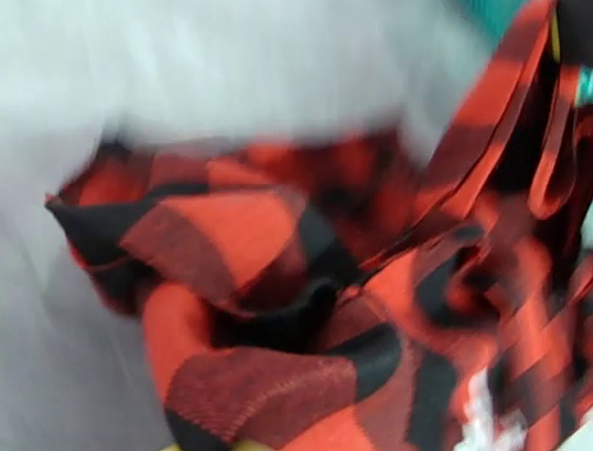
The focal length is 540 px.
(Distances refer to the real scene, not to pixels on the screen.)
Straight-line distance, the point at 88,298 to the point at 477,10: 49.0 cm.
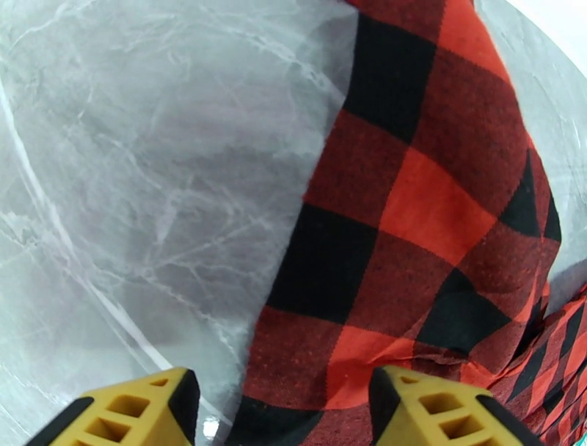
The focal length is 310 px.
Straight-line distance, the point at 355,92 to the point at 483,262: 7.9 cm.
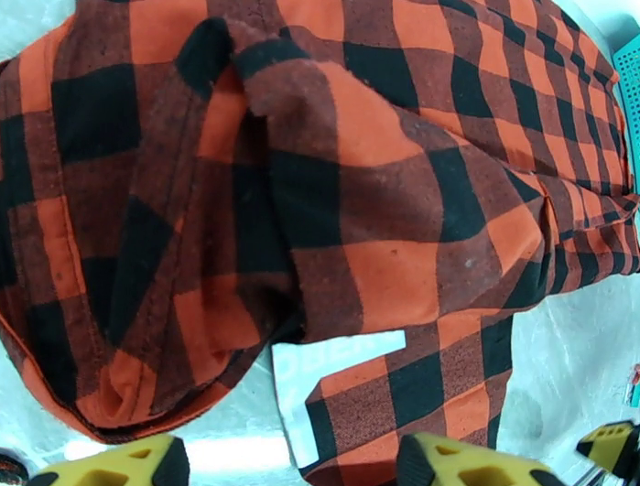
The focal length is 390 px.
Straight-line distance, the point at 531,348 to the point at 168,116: 28.6 cm.
